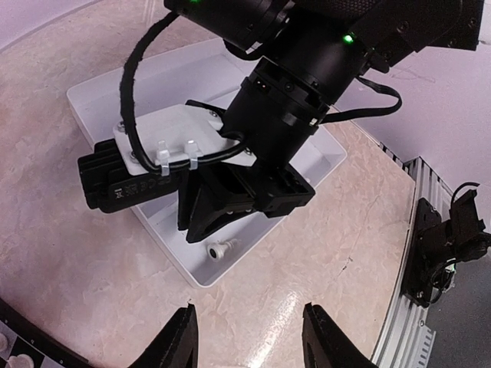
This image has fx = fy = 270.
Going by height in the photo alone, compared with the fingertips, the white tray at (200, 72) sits higher.
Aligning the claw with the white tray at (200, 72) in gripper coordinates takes 7 centimetres left and 7 centimetres up.
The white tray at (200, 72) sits 37 centimetres from the gripper's fingertips.
